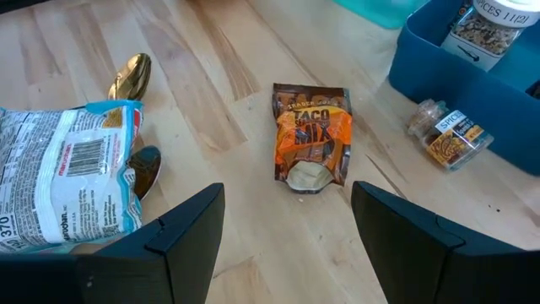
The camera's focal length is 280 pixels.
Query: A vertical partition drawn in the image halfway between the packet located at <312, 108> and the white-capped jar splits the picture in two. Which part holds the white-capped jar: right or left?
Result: right
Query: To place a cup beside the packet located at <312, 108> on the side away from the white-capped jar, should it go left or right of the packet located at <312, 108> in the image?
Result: left
